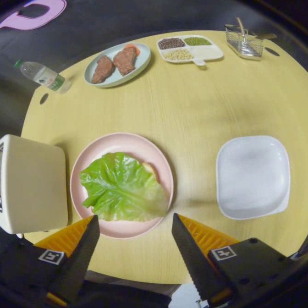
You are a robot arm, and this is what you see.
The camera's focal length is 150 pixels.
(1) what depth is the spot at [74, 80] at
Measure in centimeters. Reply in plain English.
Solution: The picture puts the spot at [74, 80] at a depth of 42.6 centimetres.
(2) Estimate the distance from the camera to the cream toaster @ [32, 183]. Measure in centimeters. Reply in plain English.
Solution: The distance from the camera to the cream toaster @ [32, 183] comes out to 21.8 centimetres.
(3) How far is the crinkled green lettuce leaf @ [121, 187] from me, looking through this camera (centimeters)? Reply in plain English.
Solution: The crinkled green lettuce leaf @ [121, 187] has a depth from the camera of 24.5 centimetres.
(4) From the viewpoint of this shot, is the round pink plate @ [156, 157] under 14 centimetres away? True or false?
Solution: False
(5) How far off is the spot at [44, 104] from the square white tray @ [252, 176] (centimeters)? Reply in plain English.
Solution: A string stretched from the square white tray @ [252, 176] to the spot at [44, 104] would measure 70.2 centimetres.
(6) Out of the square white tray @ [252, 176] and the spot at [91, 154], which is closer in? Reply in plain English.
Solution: Comparing the square white tray @ [252, 176] with the spot at [91, 154], the nearer to the camera is the square white tray @ [252, 176].
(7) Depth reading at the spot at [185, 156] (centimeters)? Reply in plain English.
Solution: The picture puts the spot at [185, 156] at a depth of 26.4 centimetres.
